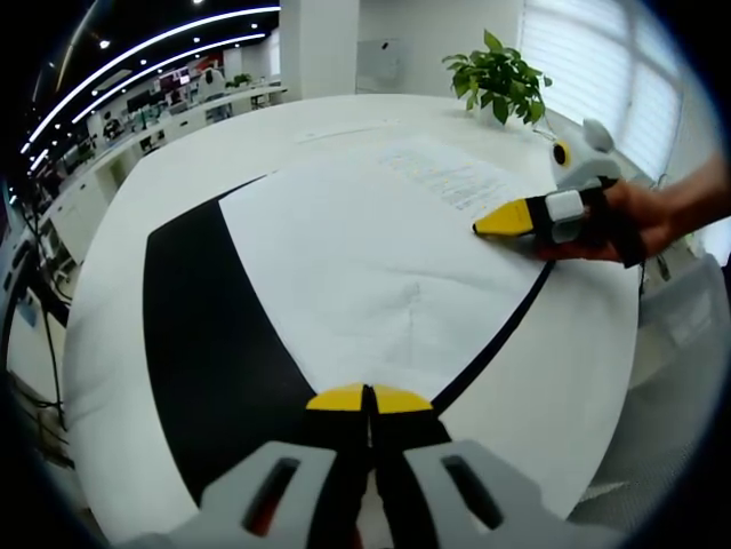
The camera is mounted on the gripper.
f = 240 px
Input: Q: distance between the blank page at x=377, y=263 and the spot at x=366, y=189?
Output: Straight line: 11 centimeters.
Input: depth of the spot at x=319, y=273
Output: Looks like 17 centimeters.
Input: What's the range from the camera to the blank page at x=377, y=263?
Output: That's 18 centimeters.
Input: Does the spot at x=543, y=422 appear deeper in the image than the spot at x=313, y=265? Yes or no?
Output: No
Input: Compared with the spot at x=175, y=181, is the spot at x=384, y=396 closer to the camera? Yes or no?
Output: Yes
